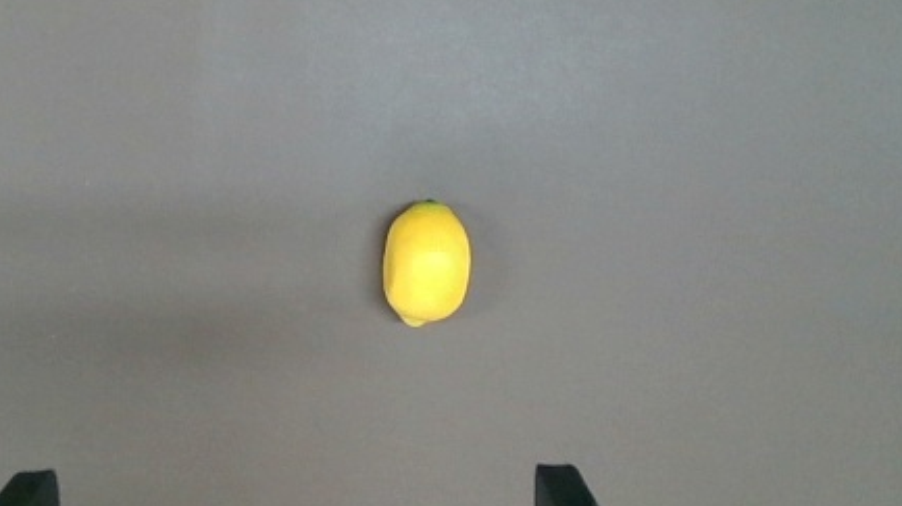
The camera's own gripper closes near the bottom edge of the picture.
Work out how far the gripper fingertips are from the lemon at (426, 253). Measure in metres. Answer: 0.406 m
